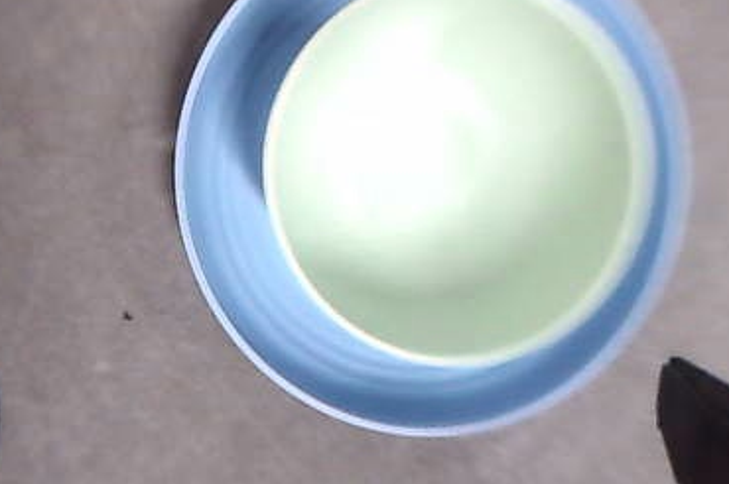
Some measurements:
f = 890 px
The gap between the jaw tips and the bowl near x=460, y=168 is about 25 centimetres.
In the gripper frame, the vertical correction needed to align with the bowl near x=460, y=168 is 5 centimetres down.
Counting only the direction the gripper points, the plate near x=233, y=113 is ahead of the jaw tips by 22 centimetres.
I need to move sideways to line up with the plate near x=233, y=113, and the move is 4 centimetres to the left.
